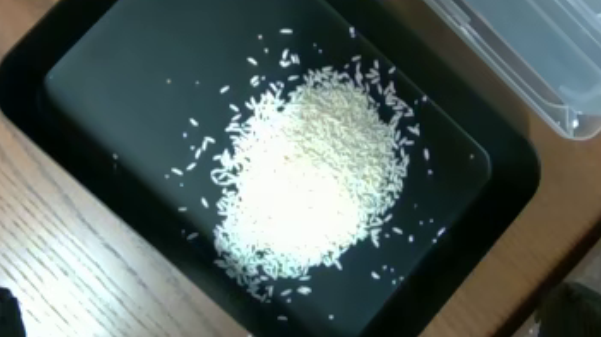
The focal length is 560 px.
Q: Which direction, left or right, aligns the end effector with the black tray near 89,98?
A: Left
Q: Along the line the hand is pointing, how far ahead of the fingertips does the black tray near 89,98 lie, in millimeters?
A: 237 millimeters
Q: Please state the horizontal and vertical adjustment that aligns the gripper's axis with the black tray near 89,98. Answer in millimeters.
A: Left: 114 millimeters, then down: 65 millimeters
